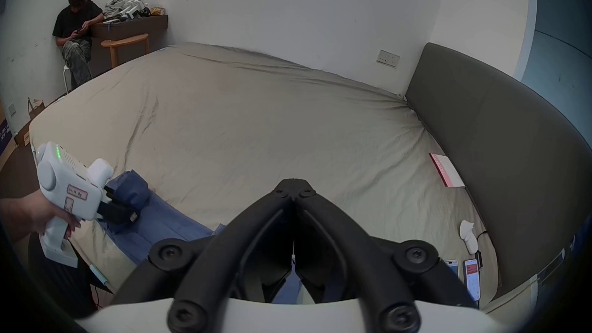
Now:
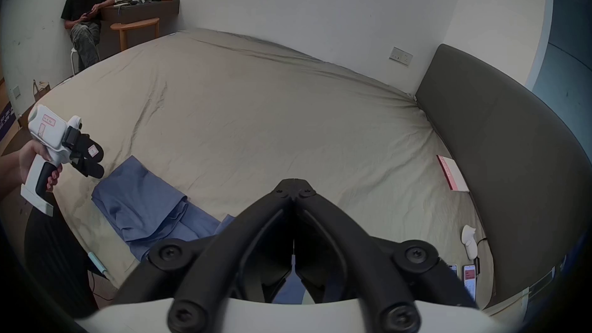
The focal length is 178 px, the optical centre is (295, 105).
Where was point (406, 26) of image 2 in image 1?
[391, 28]
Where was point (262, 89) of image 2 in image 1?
[251, 100]
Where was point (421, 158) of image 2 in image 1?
[413, 157]
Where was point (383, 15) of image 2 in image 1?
[368, 19]
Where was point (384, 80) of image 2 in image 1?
[373, 83]
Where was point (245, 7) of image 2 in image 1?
[232, 20]
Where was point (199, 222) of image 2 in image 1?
[193, 232]
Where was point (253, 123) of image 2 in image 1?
[242, 134]
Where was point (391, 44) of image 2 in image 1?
[377, 47]
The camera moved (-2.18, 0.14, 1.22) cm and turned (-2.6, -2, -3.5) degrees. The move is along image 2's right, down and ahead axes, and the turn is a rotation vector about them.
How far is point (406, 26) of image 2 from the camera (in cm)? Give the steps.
Same point in image 1: (391, 28)
Lens distortion: too large to triangulate
Depth ≈ 103.5 cm
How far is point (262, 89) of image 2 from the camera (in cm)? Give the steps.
Same point in image 1: (251, 100)
Lens distortion: small
With the camera's turn undone = (251, 100) rotated by (2.6, 2, 3.5) degrees = (258, 89)
Parallax in x = 258 − 262 = -4 px, too small to triangulate
Depth ≈ 74.9 cm
